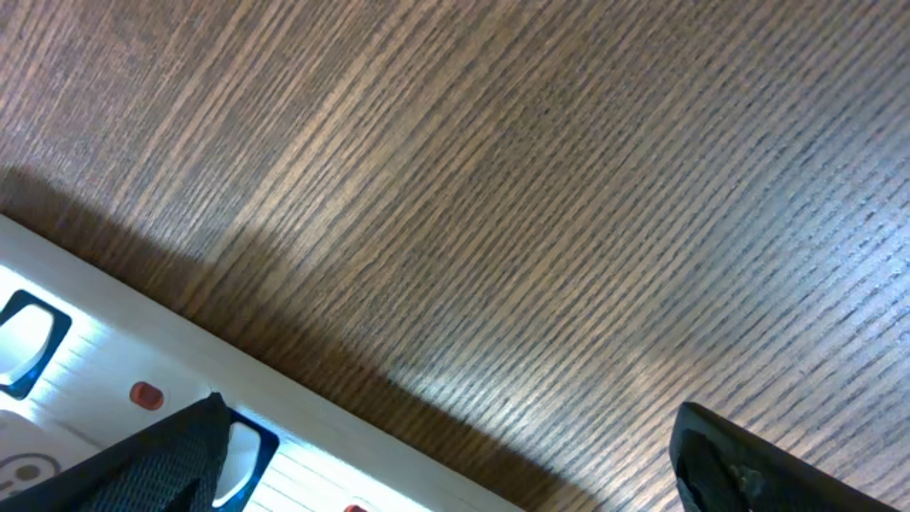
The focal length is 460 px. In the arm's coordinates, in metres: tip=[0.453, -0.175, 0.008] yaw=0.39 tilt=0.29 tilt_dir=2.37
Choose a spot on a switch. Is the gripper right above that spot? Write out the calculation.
Switch: pixel (26, 327)
Spot straight below the gripper: (459, 381)
Offset right in the picture ≈ -0.096 m
Offset up in the picture ≈ 0.016 m
Picture right, in the arm's axes = (cos(yaw), sin(yaw)) = (cos(0.39), sin(0.39)) = (0.925, 0.380)
Picture up, in the arm's axes = (-sin(yaw), cos(yaw)) = (-0.380, 0.925)
Move = offset right · picture right + offset up · picture up = -0.096 · (0.925, 0.380) + 0.016 · (-0.380, 0.925) = (-0.095, -0.022) m
Target = tip + move = (0.453, -0.175) + (-0.095, -0.022) = (0.358, -0.197) m
Distance to move = √((-0.095)² + (-0.022)²) = 0.098 m
Lined up (within 0.02 m)? 0.098 ≥ 0.02, so no
